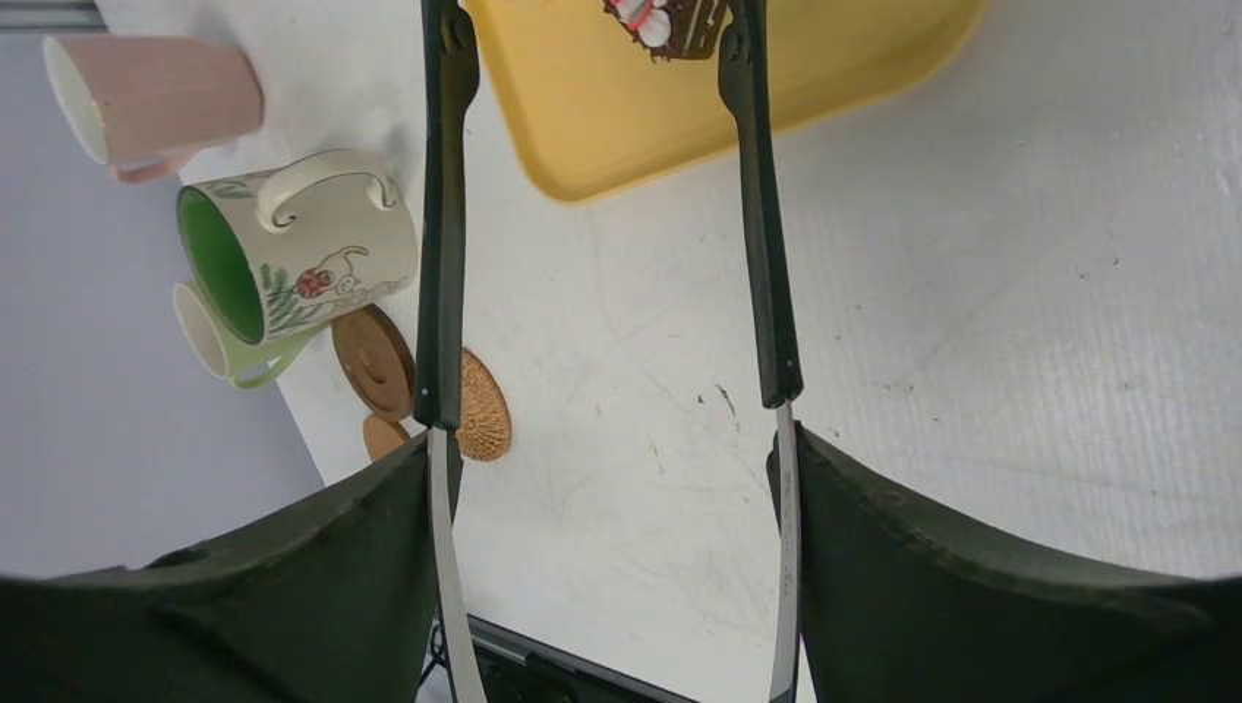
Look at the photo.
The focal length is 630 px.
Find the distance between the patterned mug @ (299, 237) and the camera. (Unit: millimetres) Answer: 374 millimetres.
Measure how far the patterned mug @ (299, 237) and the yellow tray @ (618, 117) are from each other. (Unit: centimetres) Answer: 21.1 centimetres.
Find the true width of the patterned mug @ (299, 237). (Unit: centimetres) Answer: 14.5 centimetres.
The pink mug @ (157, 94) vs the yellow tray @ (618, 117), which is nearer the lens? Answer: The yellow tray.
